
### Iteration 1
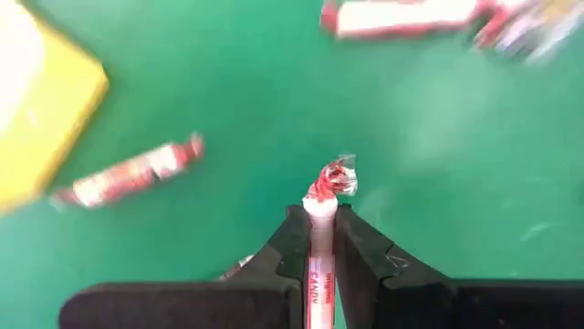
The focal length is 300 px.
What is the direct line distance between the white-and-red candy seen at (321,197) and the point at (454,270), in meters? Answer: 0.110 meters
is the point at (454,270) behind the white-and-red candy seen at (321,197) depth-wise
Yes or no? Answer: yes
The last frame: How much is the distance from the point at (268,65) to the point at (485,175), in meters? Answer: 0.133 meters
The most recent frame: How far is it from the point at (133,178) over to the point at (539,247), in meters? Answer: 0.229 meters

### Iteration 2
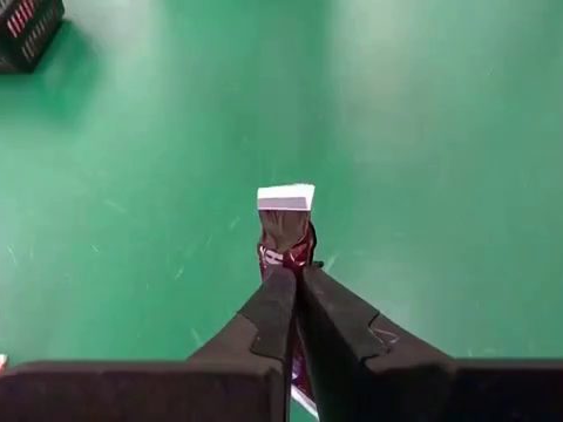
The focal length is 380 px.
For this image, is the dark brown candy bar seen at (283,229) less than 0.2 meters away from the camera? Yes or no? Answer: yes
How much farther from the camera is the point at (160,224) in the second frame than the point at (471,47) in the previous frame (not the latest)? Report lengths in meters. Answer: 0.074 meters
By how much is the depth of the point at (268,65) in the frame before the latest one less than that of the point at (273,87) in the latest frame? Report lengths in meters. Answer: 0.117 meters
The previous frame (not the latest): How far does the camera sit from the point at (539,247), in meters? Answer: 0.158 meters
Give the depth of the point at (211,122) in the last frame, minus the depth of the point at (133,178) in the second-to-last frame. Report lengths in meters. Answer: 0.100 meters
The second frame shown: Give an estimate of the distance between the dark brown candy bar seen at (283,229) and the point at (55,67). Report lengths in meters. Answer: 0.314 meters
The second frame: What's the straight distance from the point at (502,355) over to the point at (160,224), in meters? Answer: 0.194 meters
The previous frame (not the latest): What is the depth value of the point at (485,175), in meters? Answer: 0.159 meters
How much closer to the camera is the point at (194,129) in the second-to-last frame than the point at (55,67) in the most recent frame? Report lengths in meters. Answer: 0.145 meters
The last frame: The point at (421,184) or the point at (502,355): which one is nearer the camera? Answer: the point at (502,355)
